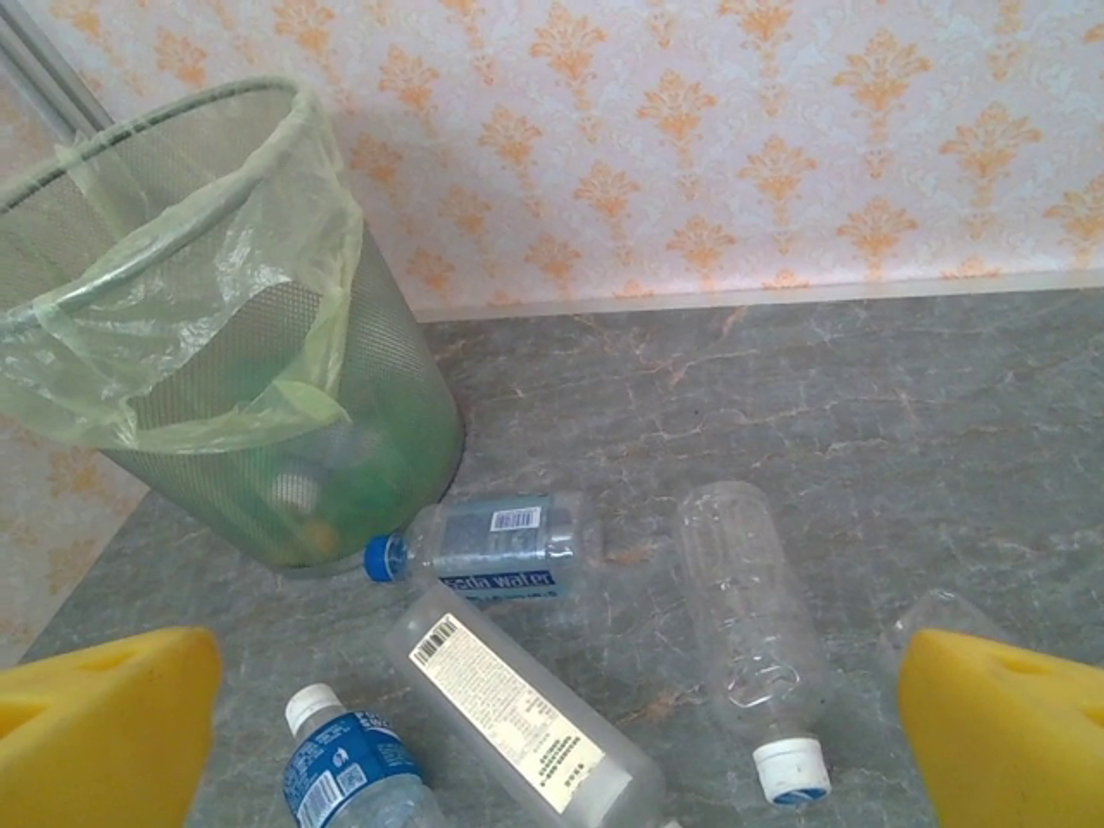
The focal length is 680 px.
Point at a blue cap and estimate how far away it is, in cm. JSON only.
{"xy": [385, 552], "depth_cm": 46.3}
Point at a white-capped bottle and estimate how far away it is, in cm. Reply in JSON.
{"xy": [561, 759], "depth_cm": 32.0}
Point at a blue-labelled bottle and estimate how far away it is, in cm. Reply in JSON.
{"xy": [495, 547], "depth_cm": 41.9}
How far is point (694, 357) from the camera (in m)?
0.56
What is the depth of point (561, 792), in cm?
31.1
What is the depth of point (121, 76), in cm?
63.3
